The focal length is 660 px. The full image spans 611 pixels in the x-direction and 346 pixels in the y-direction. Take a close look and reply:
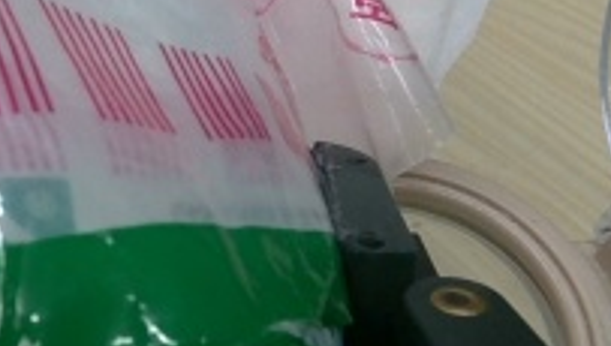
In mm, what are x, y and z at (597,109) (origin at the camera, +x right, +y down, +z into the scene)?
(122, -27, 286)

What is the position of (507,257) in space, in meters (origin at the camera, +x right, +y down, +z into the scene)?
(0.041, 0.017, 0.139)

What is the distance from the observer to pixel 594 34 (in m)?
0.316

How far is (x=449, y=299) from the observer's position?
0.076 meters

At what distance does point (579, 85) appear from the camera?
0.294 meters

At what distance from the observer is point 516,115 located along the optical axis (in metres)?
0.281

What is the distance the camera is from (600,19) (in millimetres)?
322

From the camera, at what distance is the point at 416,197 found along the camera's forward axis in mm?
130

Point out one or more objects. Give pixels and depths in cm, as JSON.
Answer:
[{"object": "jar", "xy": [531, 281], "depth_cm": 13.6}]

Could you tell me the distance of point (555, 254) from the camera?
13.3 cm

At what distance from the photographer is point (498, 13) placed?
0.322 metres
